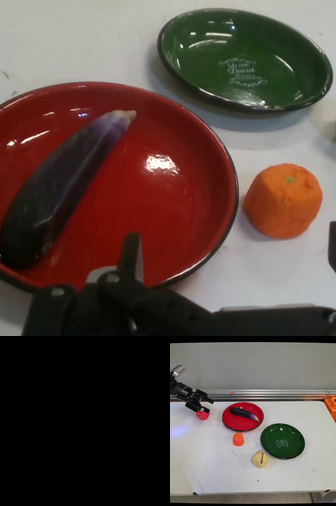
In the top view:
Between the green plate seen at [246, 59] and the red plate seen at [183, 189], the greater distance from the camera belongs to the green plate.
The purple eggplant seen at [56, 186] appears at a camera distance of 34cm.
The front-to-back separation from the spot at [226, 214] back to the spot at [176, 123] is 9cm.
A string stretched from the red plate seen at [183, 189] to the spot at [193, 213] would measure 3cm.
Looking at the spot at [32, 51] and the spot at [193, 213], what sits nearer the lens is the spot at [193, 213].
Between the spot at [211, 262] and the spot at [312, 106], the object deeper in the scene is the spot at [312, 106].
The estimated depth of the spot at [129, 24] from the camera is 61cm.
